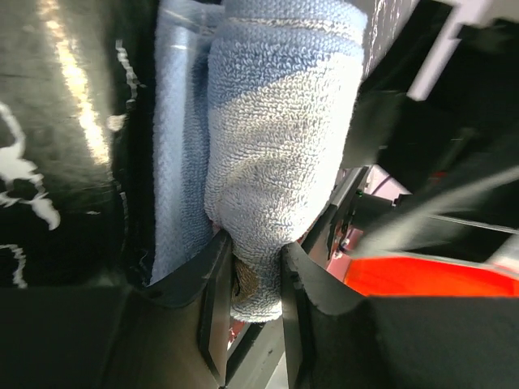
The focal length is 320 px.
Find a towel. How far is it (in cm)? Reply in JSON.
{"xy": [287, 57], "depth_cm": 9.6}
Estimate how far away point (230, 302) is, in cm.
13.0
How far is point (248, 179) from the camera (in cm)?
11.6
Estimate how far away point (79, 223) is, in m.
0.096
